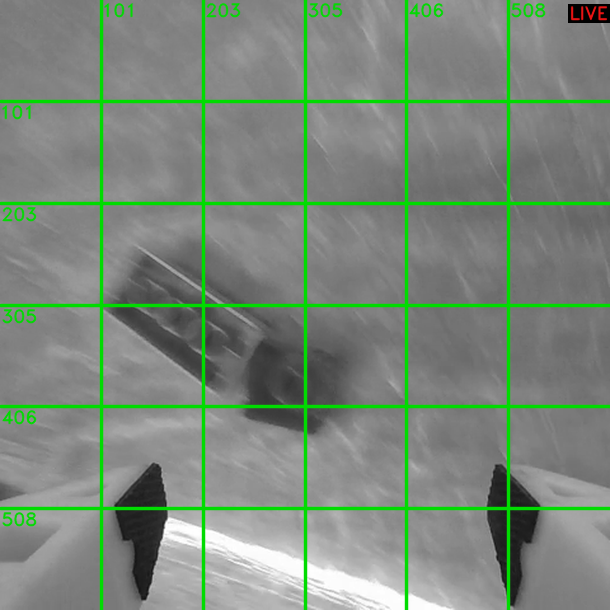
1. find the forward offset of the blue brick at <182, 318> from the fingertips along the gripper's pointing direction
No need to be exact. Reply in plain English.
Looks like 108 mm.
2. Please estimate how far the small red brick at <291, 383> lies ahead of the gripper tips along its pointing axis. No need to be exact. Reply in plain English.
Something like 86 mm.
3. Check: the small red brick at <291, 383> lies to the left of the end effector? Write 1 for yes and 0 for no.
1
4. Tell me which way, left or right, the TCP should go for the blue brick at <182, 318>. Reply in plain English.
Going by the photo, left.
